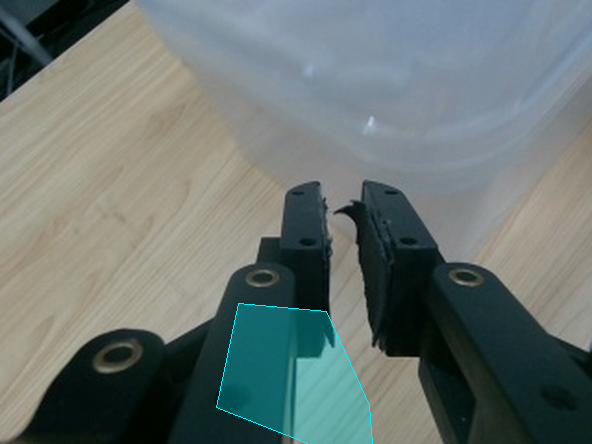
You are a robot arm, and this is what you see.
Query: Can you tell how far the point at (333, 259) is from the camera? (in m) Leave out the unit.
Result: 0.216
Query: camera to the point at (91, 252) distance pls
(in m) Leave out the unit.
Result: 0.264
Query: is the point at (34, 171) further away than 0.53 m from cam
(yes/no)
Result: no
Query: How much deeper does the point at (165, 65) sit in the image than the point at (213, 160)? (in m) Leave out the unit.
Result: 0.068
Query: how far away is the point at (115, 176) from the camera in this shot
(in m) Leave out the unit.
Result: 0.293
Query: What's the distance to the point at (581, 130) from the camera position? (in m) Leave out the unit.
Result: 0.215
